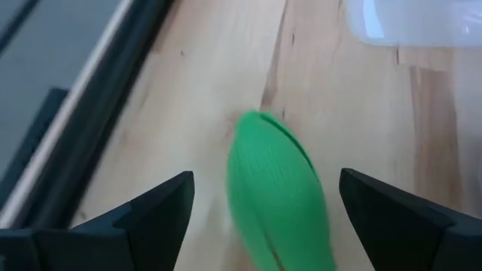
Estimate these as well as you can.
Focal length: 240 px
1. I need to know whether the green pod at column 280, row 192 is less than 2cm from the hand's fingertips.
Yes.
